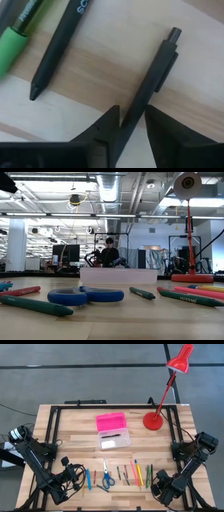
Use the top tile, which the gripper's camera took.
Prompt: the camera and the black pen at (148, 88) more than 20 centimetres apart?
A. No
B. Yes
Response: A

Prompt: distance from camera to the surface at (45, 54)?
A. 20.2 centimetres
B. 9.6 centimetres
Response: B

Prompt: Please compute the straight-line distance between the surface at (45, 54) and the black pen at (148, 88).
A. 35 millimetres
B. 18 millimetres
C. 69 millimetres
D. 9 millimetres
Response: C

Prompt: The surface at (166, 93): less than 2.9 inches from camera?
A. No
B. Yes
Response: A

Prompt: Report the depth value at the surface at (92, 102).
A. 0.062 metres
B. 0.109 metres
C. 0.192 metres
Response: B

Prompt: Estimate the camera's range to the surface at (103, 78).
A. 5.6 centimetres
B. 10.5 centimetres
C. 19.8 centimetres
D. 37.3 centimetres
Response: B

